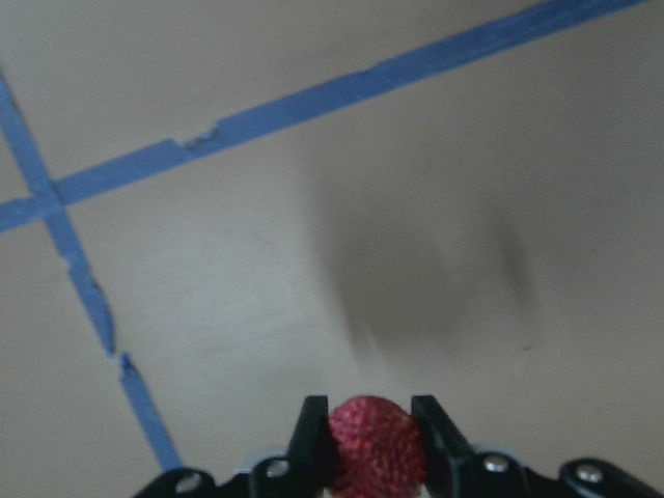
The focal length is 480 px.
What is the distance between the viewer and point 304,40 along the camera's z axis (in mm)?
160

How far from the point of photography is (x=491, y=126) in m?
0.16

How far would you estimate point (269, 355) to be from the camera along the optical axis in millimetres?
185

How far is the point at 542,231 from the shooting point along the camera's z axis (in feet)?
0.56

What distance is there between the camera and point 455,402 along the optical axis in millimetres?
186

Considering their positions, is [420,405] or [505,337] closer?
[420,405]

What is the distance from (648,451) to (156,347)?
196 mm

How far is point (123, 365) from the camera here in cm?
19.0

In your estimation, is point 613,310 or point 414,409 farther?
point 613,310

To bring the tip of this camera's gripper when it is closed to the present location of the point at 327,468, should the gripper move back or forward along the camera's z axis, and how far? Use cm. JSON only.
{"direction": "back", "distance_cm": 2.5}

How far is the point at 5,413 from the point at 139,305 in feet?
0.26

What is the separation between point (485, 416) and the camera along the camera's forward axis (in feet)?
0.61

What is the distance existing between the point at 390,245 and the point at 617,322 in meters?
0.09

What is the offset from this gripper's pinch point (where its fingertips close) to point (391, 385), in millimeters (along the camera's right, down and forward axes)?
(10, -6, 25)

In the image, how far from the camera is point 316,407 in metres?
0.15

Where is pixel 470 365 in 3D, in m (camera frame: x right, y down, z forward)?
(0.052, 0.044, 0.182)

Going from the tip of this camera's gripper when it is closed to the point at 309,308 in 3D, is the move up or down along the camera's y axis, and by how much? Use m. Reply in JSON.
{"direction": "up", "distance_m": 0.036}

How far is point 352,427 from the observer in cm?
13.7

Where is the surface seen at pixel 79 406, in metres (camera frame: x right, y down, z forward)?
(-0.103, 0.063, 0.195)

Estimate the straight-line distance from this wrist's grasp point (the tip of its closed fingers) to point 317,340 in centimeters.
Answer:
3.7

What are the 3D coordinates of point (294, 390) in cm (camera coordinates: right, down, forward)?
(-1.5, 5.5, 18.8)

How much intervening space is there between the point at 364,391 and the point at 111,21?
6.30 inches

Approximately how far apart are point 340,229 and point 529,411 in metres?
0.10

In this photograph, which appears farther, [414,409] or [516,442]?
[516,442]

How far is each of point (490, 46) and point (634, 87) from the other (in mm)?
49
